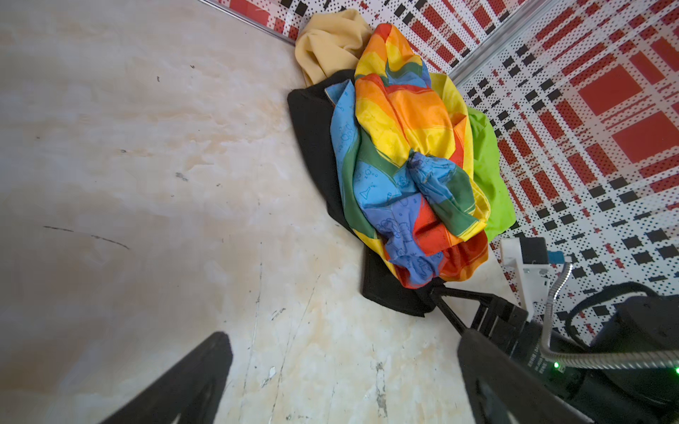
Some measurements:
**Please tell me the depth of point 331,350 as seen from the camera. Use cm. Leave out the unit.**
24.6

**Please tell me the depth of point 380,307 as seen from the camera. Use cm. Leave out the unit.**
30.9

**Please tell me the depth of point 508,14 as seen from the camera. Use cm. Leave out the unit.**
58.6

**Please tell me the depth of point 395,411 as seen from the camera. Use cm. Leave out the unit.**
26.1

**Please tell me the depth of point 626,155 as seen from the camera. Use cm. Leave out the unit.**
48.2

